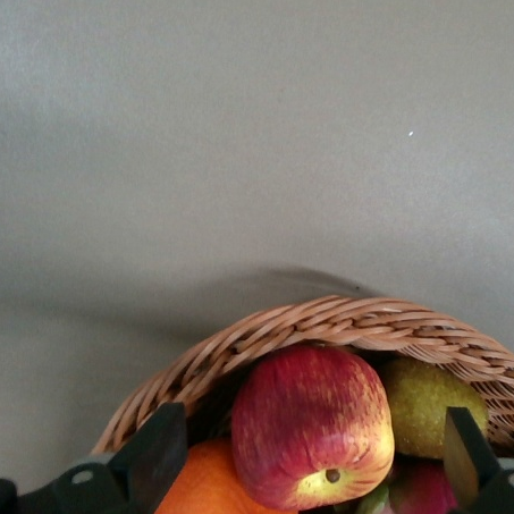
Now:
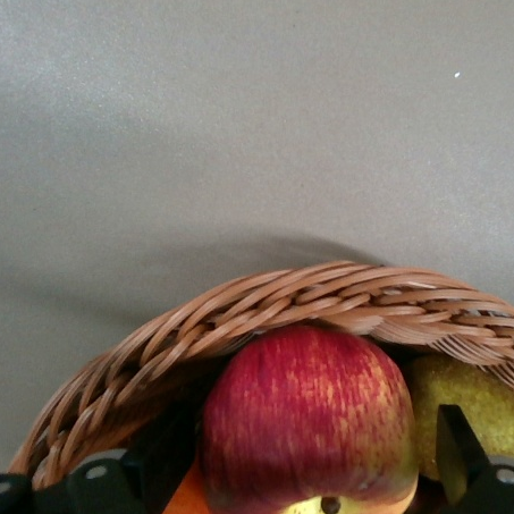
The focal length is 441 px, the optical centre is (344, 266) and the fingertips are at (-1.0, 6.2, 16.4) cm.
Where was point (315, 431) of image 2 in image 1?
[321, 424]
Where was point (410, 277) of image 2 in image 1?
[382, 305]
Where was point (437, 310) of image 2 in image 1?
[403, 327]
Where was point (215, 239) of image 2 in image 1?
[221, 274]
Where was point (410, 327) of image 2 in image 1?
[382, 340]
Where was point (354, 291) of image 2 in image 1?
[341, 317]
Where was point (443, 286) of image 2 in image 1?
[407, 310]
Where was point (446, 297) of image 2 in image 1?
[409, 318]
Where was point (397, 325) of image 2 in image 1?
[373, 339]
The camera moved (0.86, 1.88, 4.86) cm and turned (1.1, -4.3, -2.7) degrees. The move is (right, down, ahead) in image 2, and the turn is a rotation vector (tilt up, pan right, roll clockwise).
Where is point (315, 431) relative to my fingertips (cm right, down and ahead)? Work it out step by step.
Match in image 1: (321, 424)
Lens distortion: small
Corrected for the turn = (321, 424) rotated by (-1.1, 4.3, 2.7) degrees = (346, 433)
Shift in x = 346 - 315 = 31 px
Pixels from centre = 346 - 344 = 2 px
Depth = (focal length × move right - pixels from centre × move ahead) / shift = (441 × 0.86 - 2 × 4.86) / 31 = (379.26 - 9.72) / 31 = 369.54 / 31 = 11.9 cm
Right of the camera = (x - centre x) × depth / focal length = (315 - 344) × 11.9 / 441 = -0.8 cm
Down from the camera = (y - centre y) × depth / focal length = (431 - 266) × 11.9 / 441 = 4.5 cm
From the fingertips = (right, down, depth) - fingertips = (-0.8, 4.5, 11.9) - (-1.0, 6.2, 16.4) = (0.2, -1.7, -4.5) cm
Would closing now pinch that exact spot? no
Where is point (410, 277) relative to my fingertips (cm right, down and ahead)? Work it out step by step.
Match in image 1: (382, 305)
Lens distortion: small
Corrected for the turn = (382, 305) rotated by (-1.1, 4.3, 2.7) degrees = (414, 317)
Shift in y = 317 - 277 = 40 px
Pixels from centre = 317 - 266 = 51 px
Depth = (focal length × move down - pixels from centre × move ahead) / shift = (441 × 1.88 - 51 × 4.86) / 40 = (829.08 - 247.86) / 40 = 581.22 / 40 = 14.5 cm
Right of the camera = (x - centre x) × depth / focal length = (410 - 344) × 14.5 / 441 = 2.2 cm
Down from the camera = (y - centre y) × depth / focal length = (277 - 266) × 14.5 / 441 = 0.4 cm
From the fingertips = (right, down, depth) - fingertips = (2.2, 0.4, 14.5) - (-1.0, 6.2, 16.4) = (3.2, -5.8, -1.9) cm
Would closing now pinch that exact spot? no
